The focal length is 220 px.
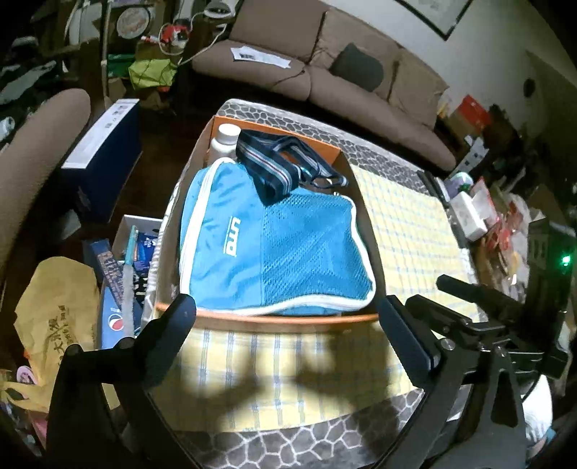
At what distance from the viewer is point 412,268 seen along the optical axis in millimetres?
425

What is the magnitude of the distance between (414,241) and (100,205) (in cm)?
91.6

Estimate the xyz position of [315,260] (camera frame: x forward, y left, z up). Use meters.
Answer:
(0.253, -0.032, -0.032)

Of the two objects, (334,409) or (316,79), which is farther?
(316,79)

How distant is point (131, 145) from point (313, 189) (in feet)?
2.52

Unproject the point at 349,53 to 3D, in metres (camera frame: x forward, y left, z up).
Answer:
(0.987, -0.378, 1.086)

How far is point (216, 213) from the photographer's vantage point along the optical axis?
0.732ft

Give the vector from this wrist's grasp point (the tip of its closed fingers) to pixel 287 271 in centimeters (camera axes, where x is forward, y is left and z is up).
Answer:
(10.0, -0.1, -0.5)

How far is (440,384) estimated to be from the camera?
0.05 m

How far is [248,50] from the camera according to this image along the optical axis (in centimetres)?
87.5

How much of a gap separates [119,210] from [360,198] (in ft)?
2.58

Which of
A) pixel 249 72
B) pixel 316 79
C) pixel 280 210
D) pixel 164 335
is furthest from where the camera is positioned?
pixel 316 79

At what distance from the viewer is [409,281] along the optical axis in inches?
15.67

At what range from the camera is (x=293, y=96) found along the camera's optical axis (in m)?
0.93

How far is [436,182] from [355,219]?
2.369 ft

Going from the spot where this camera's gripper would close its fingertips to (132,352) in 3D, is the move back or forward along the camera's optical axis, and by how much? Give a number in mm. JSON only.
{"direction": "back", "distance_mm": 73}

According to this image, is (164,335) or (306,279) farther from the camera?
(306,279)

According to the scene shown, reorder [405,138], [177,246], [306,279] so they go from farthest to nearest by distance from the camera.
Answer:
1. [405,138]
2. [306,279]
3. [177,246]

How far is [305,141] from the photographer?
0.36 metres

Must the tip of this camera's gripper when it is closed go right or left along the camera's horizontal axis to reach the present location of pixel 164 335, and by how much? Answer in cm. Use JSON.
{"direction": "left", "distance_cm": 4.8}

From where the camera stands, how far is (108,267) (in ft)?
1.40

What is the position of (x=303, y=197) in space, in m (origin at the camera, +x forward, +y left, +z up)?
(0.294, -0.022, 0.047)

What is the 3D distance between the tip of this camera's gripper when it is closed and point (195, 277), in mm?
104

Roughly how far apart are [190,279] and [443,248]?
2.079 feet

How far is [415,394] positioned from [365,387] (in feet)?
0.42

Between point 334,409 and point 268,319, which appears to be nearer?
point 268,319

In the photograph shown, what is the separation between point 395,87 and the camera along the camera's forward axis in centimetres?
127.5
